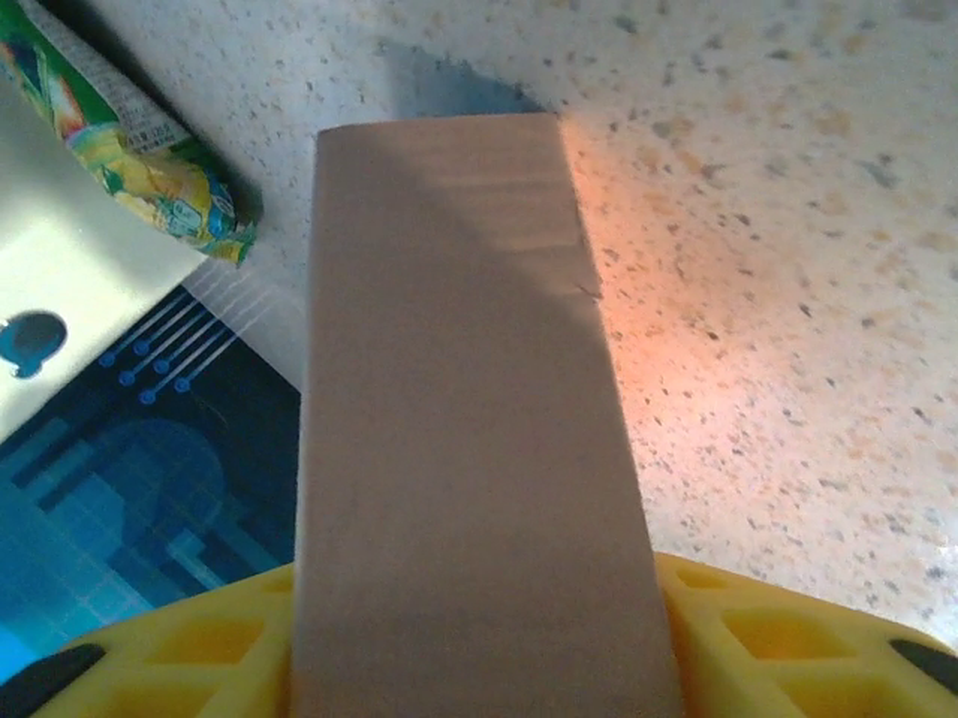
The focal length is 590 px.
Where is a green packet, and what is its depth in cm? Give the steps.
Location: (157, 171)
Opposite edges: (87, 169), (149, 98)
Span in pixels = √((149 − 87)² + (169 − 98)²) = 94 px
Physical span ≈ 3.6 cm
Depth = focal length × physical span ÷ span in pixels = 590 × 3.6 ÷ 94 = 22.6 cm
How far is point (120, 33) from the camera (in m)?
0.213
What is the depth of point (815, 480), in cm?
12.9
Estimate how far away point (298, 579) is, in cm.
6.7
